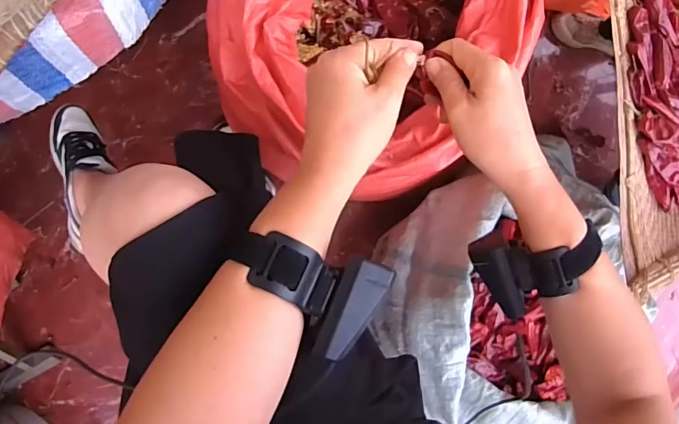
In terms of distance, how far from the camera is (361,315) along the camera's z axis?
300 millimetres

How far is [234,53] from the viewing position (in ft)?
1.650

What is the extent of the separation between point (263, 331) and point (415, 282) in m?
0.494

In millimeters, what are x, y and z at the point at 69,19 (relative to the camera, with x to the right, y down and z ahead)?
(-318, -212, 476)

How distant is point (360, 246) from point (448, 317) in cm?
32.8

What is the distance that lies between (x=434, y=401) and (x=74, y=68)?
71.5cm

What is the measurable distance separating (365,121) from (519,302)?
187 mm

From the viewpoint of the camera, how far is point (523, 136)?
0.321 meters

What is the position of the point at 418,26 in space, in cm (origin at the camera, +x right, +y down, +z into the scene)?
(10.2, -24.1, 60.3)

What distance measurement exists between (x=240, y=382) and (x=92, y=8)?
45.3 centimetres

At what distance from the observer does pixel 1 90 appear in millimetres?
517

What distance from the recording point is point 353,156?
313 mm

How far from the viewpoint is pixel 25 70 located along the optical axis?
1.666ft

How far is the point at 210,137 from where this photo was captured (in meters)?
0.492

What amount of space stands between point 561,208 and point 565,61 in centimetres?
95.1

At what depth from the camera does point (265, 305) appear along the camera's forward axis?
0.282m

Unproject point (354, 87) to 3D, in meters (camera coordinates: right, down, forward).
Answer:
(0.010, -0.082, 0.320)

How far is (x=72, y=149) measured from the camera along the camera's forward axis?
646mm
